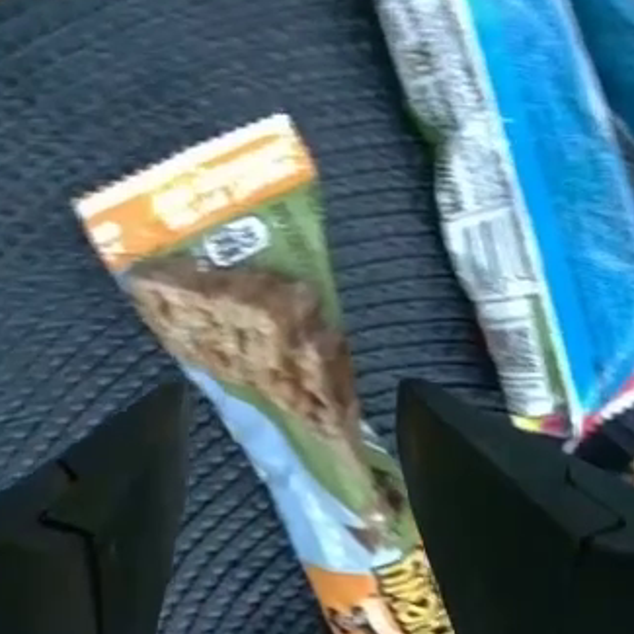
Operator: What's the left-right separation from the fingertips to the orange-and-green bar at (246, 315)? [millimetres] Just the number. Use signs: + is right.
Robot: -9
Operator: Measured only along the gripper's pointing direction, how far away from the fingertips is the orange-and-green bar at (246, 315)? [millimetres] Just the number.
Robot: 24
